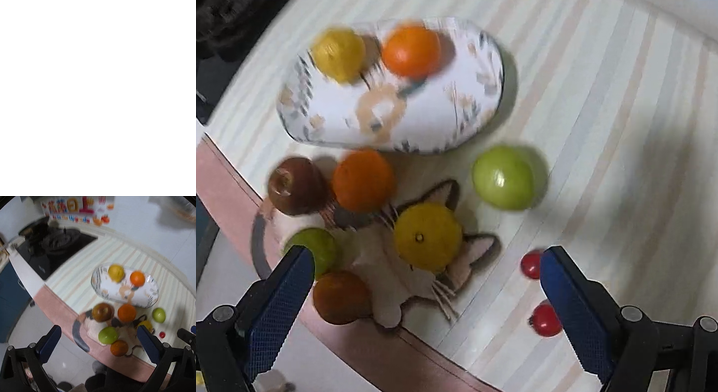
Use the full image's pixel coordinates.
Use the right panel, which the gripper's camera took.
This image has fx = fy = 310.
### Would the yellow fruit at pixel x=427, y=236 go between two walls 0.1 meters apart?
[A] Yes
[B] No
[A] Yes

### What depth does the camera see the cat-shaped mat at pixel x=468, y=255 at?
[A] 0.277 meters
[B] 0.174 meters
[A] 0.277 meters

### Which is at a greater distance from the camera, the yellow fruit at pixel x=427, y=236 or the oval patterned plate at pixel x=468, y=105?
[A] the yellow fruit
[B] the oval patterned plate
[B] the oval patterned plate

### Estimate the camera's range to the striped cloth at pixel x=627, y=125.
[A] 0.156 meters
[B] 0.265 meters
[B] 0.265 meters

